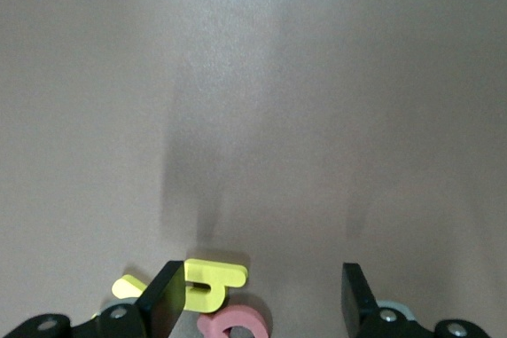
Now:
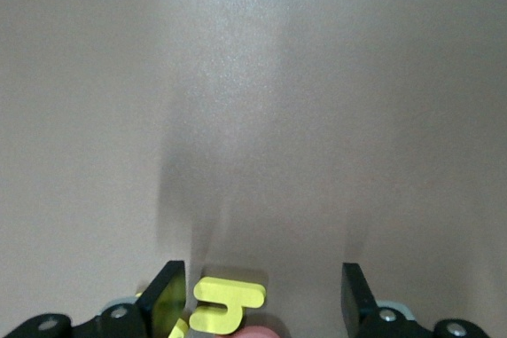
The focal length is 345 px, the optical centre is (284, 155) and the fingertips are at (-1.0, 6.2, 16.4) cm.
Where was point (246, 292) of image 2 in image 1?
[229, 273]
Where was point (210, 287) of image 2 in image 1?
[195, 268]
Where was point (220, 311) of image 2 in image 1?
[204, 291]
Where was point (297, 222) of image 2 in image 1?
[290, 215]
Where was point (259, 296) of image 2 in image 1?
[241, 276]
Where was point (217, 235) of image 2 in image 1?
[212, 226]
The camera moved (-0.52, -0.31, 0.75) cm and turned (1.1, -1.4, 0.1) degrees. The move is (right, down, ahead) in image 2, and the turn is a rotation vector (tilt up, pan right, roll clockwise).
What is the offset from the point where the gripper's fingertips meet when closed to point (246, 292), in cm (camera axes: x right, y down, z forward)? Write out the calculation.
Match in image 1: (229, 273)
Lens distortion: small
Corrected for the turn = (229, 273) rotated by (-1.1, 1.4, -0.1) degrees = (237, 280)
Parallax in y = 280 − 292 = -12 px
Pixels from centre = 280 − 155 = 125 px
Depth = (focal length × move down − pixels from centre × move ahead) ÷ parallax = (345 × (-0.31) − 125 × 0.75) ÷ (-12) = (-106.95 − 93.75) ÷ (-12) = -200.7 ÷ (-12) = 16.7 cm
Right of the camera = (x − centre x) × depth ÷ focal length = (246 − 284) × 16.7 ÷ 345 = -1.8 cm
Down from the camera = (y − centre y) × depth ÷ focal length = (292 − 155) × 16.7 ÷ 345 = 6.6 cm
Offset = (right, down, depth) − fingertips = (-1.8, 6.6, 16.7) − (-1.0, 6.2, 16.4) = (-0.8, 0.4, 0.3) cm
Between the fingers? yes
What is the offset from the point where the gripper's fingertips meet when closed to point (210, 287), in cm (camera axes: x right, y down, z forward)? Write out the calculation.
Match in image 1: (195, 268)
Lens distortion: small
Corrected for the turn = (195, 268) rotated by (-1.1, 1.4, -0.1) degrees = (204, 275)
Parallax in y = 275 − 287 = -12 px
Pixels from centre = 275 − 155 = 120 px
Depth = (focal length × move down − pixels from centre × move ahead) ÷ parallax = (345 × (-0.31) − 120 × 0.75) ÷ (-12) = (-106.95 − 90) ÷ (-12) = -196.95 ÷ (-12) = 16.4 cm
Right of the camera = (x − centre x) × depth ÷ focal length = (210 − 284) × 16.4 ÷ 345 = -3.5 cm
Down from the camera = (y − centre y) × depth ÷ focal length = (287 − 155) × 16.4 ÷ 345 = 6.3 cm
Offset = (right, down, depth) − fingertips = (-3.5, 6.3, 16.4) − (-1.0, 6.2, 16.4) = (-2.5, 0.1, 0.0) cm
Between the fingers? maybe
